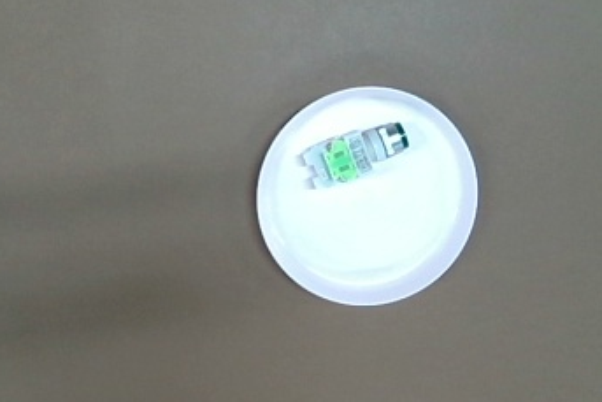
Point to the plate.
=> (367, 251)
